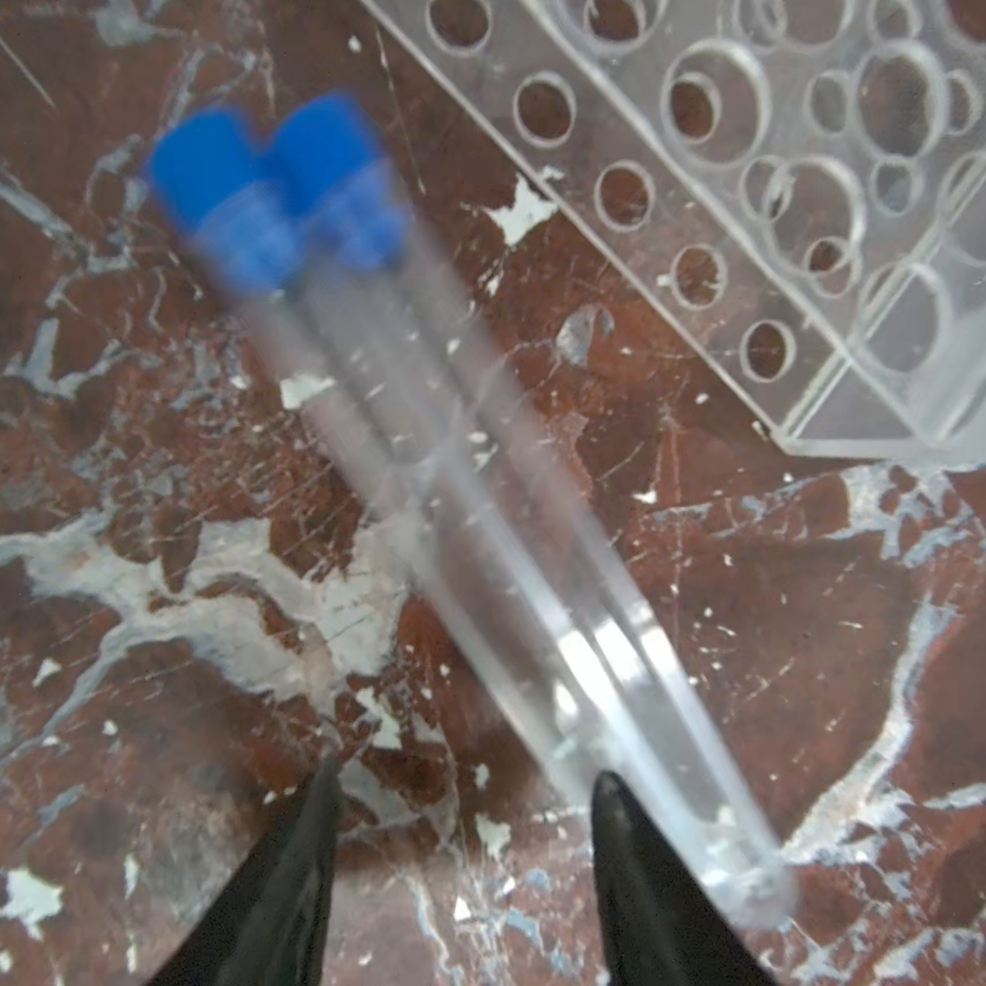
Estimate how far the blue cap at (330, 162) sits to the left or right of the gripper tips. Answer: It's 0.018 m left.
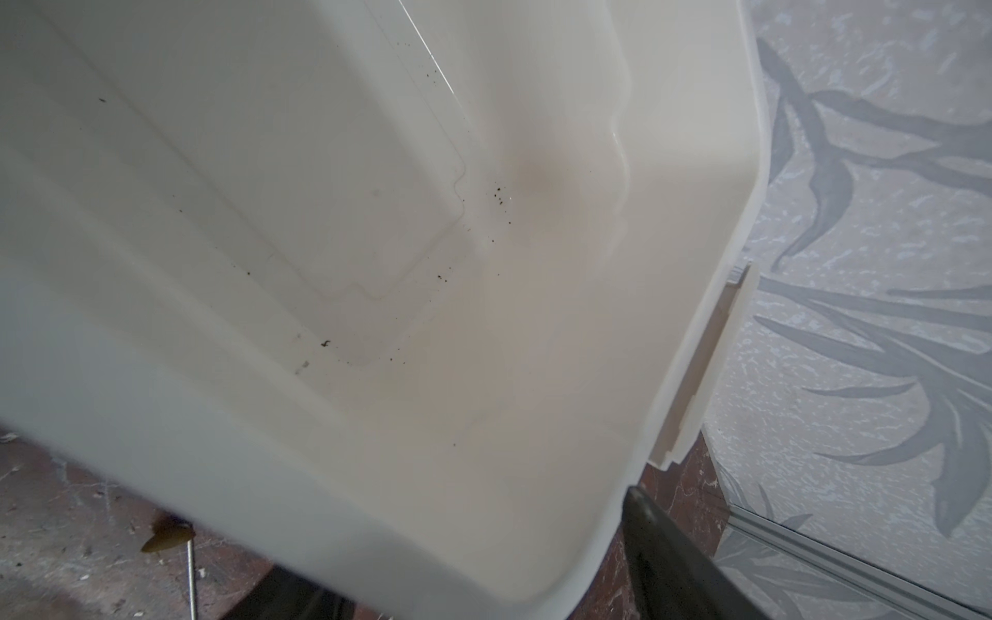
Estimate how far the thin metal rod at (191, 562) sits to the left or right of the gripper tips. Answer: It's 0.158 m left.
